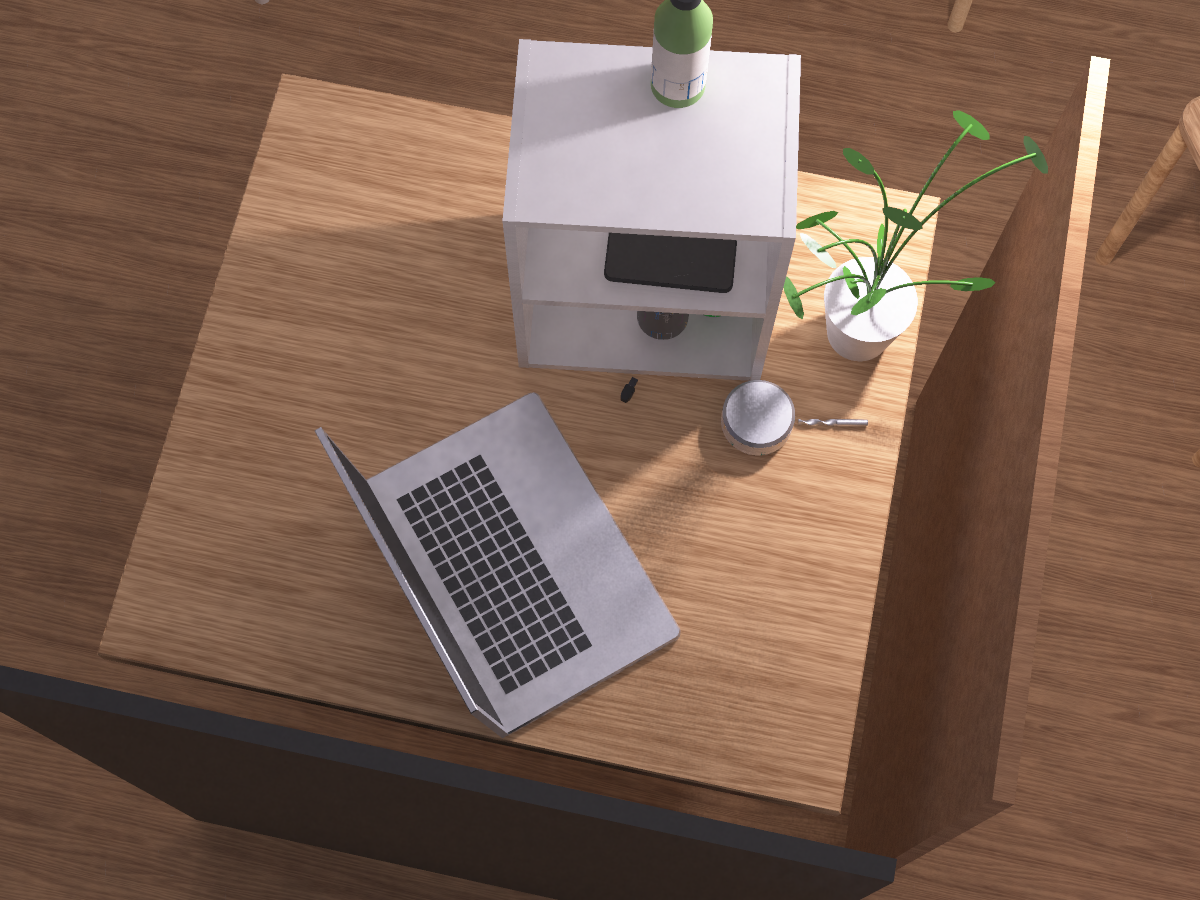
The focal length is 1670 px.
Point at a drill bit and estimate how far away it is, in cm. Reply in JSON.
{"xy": [836, 422], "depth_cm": 197.6}
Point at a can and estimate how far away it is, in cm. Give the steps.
Position in the image: (757, 417)
Endpoints: (758, 380), (758, 454)
Span in the image = 454 - 380 = 74 px
Real span ≈ 8.9 cm
Depth = focal length × real span / span in the image = 1670 × 8.9 / 74 = 200.9 cm
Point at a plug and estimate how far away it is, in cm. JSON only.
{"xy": [628, 390], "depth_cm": 198.2}
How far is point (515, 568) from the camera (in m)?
1.909
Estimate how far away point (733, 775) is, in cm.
184.5
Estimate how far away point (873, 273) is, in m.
1.941
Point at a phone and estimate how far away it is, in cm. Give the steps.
Position in the image: (671, 261)
Endpoints: (606, 255), (734, 267)
Span in the image = √((734 - 606)² + (267 - 255)²) = 129 px
Real span ≈ 14.0 cm
Depth = focal length × real span / span in the image = 1670 × 14.0 / 129 = 181.2 cm
